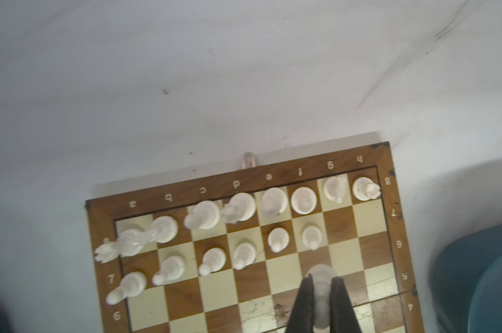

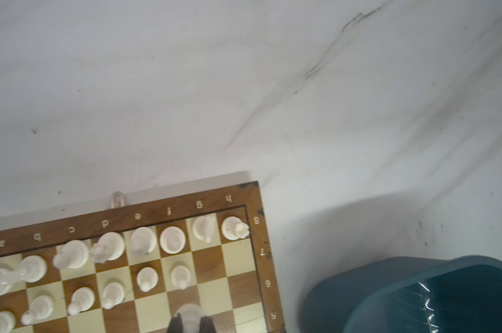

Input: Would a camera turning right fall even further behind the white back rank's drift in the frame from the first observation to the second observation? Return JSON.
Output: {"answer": "yes"}
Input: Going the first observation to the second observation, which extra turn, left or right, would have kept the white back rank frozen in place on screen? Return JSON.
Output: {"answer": "left"}
